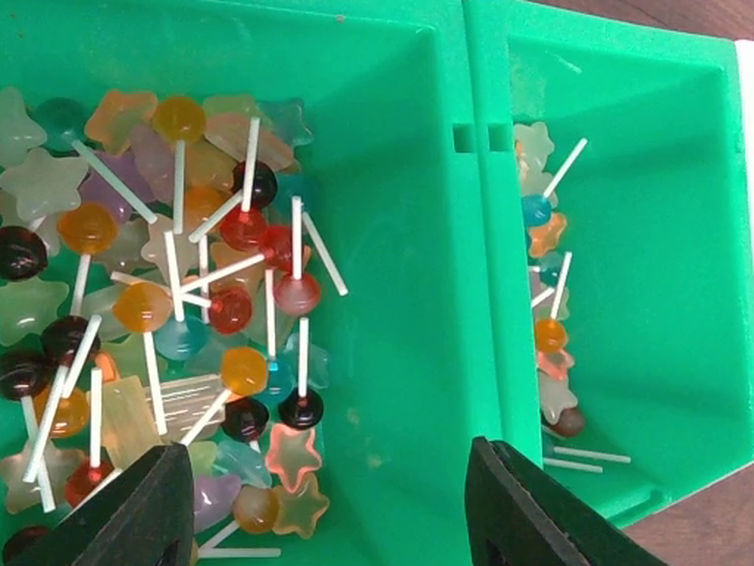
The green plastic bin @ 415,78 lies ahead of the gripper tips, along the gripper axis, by 0.072 m.
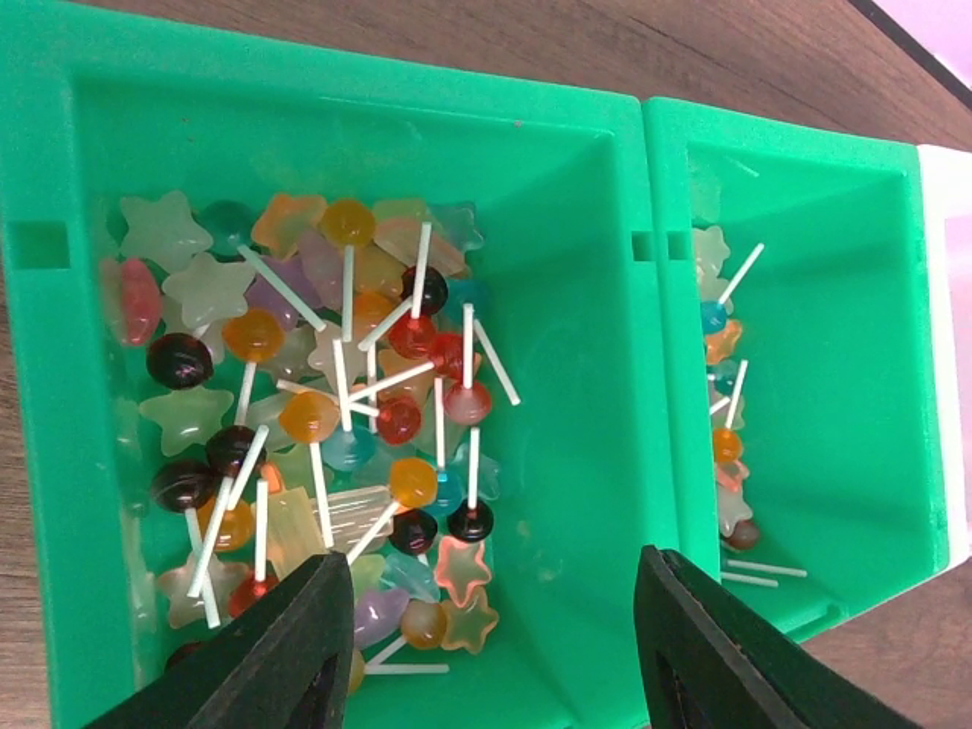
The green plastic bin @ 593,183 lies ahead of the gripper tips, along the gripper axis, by 0.072 m.
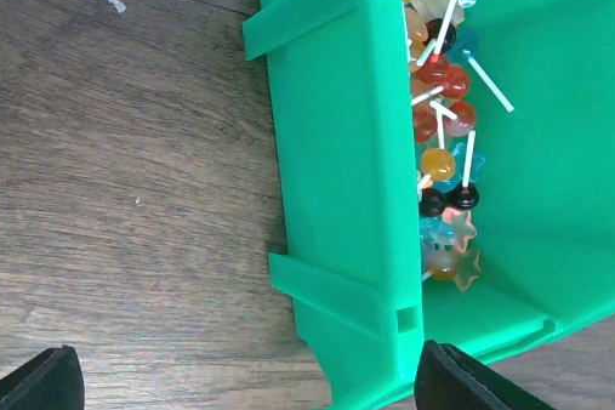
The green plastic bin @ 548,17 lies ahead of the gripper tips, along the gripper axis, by 0.124 m.
